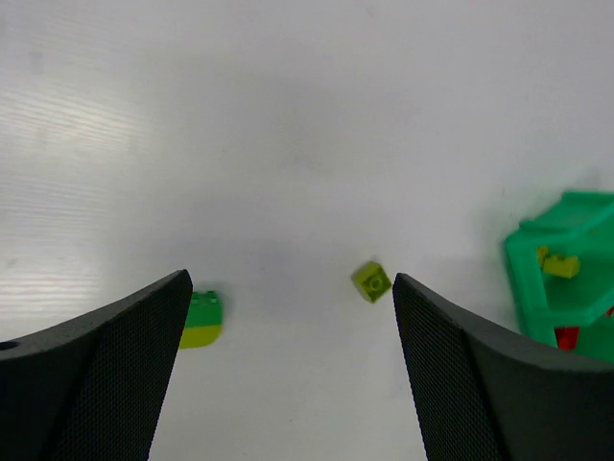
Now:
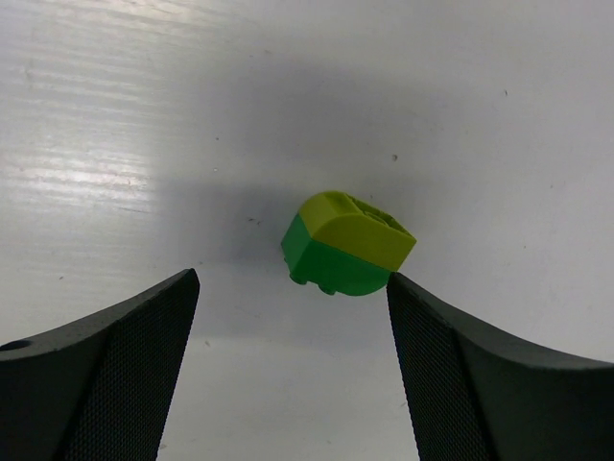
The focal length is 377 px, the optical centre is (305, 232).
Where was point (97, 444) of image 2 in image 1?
on the gripper
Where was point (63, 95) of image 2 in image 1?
[95, 251]
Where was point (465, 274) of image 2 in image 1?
[312, 328]
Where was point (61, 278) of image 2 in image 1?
hidden
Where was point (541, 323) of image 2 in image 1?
[366, 355]
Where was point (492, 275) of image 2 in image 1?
[328, 327]
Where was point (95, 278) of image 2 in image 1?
hidden
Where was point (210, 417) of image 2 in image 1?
[163, 437]
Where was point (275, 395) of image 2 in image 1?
[205, 417]
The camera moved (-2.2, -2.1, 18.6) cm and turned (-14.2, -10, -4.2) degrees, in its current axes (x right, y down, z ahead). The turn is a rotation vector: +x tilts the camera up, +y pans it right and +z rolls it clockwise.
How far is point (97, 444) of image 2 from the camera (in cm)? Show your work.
In image 1: it moves with the camera, so can't triangulate
Depth by eye ≈ 8.2 cm
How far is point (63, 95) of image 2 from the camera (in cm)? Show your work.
In image 1: (95, 251)
Lens distortion: small
Without the rotation = (95, 251) rotated by (14.2, 10, 4.2) degrees = (173, 146)
Parallax in x = 173 - 63 = 110 px
Pixels from centre = 173 - 305 = -132 px
Depth = (focal length * move right - pixels from centre * move ahead) / parallax = (377 * (-2.2) - (-132) * 18.6) / 110 = (-829.4 - (-2455.2)) / 110 = 1625.8 / 110 = 14.8 cm
